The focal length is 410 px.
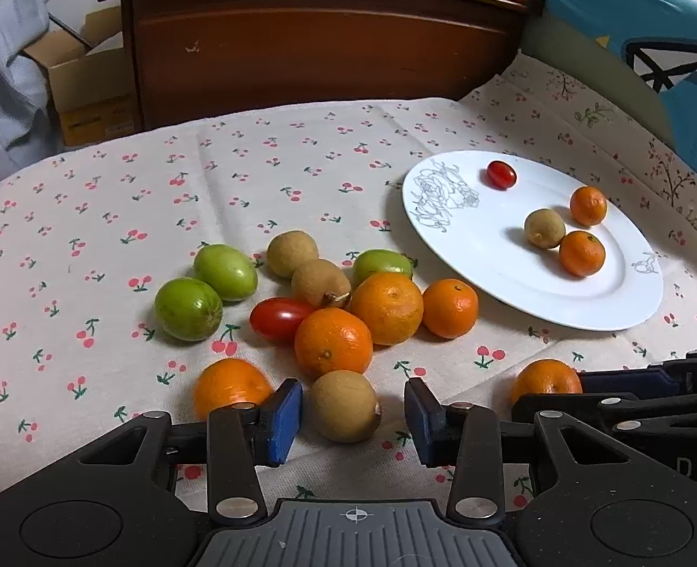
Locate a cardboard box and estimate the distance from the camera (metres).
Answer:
[84,88], 0.414 metres

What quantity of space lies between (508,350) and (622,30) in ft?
1.169

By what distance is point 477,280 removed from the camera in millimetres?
209

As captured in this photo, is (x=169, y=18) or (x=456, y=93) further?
(x=456, y=93)

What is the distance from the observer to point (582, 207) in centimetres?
27.4

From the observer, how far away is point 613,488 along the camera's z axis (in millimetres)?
56

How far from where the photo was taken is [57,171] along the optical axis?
27.5 cm

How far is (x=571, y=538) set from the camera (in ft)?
0.154

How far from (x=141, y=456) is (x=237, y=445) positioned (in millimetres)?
21

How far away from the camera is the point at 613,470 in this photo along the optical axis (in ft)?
0.199

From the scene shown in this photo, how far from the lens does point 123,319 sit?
18.7cm

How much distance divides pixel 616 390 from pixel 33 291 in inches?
12.19

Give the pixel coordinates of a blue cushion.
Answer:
(685,66)

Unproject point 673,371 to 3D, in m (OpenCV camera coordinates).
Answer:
(0.136, 0.037, 0.128)

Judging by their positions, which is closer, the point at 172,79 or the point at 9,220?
the point at 9,220

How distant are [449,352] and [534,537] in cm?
14.6

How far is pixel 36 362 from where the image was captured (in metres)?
0.160

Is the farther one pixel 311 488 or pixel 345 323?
pixel 345 323

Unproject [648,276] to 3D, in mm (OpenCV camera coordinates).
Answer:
(214, -6, 234)

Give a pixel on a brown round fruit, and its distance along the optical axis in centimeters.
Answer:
(346,406), 14.2 centimeters

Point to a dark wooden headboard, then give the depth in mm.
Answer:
[313, 39], 370 mm
